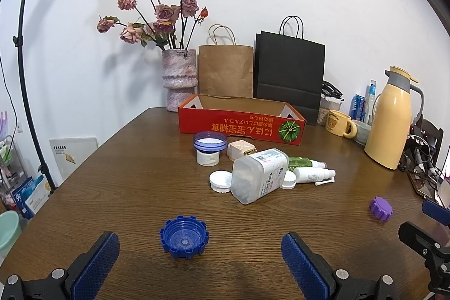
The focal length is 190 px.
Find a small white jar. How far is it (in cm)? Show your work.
Position in the image: (207, 157)
Opposite edges: (196, 157), (219, 159)
Size in the image = sqrt((219 - 196)**2 + (159 - 157)**2) = 23 px
True size ~ 4.2 cm
Depth = focal length * true size / size in the image = 190 * 4.2 / 23 = 34.7 cm
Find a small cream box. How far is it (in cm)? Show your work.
Position in the image: (241, 149)
Opposite edges: (226, 154), (251, 144)
Size in the image = sqrt((251 - 226)**2 + (154 - 144)**2) = 27 px
True size ~ 5.2 cm
Depth = focal length * true size / size in the image = 190 * 5.2 / 27 = 36.6 cm
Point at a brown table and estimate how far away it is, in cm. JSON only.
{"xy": [145, 178], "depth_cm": 32.3}
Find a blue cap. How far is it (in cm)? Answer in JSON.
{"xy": [184, 236], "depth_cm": 21.4}
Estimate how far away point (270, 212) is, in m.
0.254
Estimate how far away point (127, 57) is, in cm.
66.5
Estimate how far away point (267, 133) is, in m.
0.449
